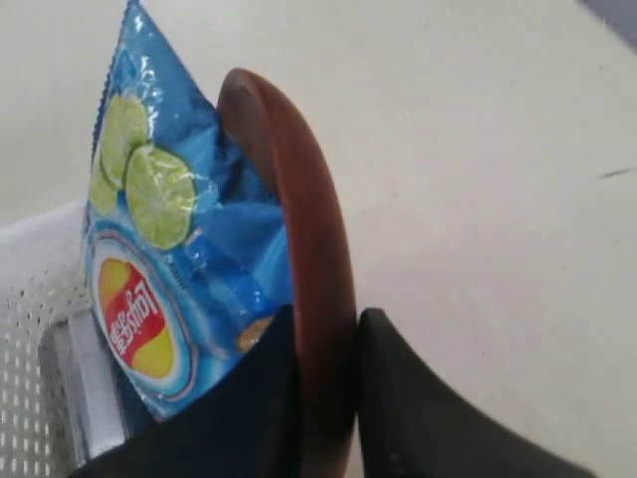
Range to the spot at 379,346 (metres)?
roughly 0.09 metres
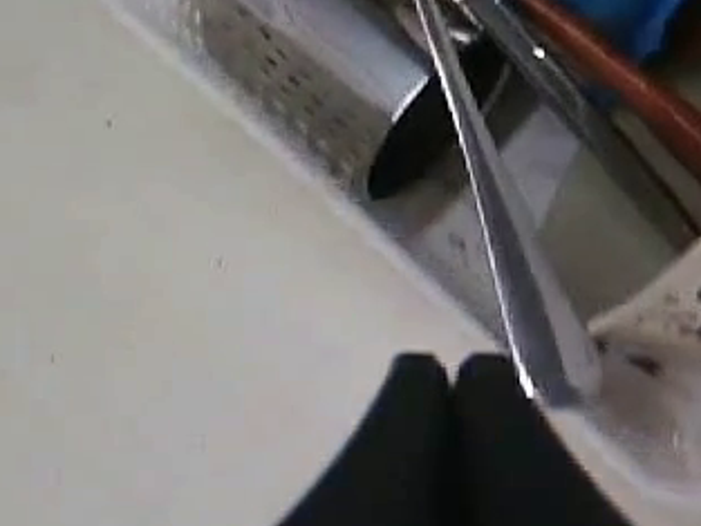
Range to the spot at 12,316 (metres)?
roughly 0.40 metres
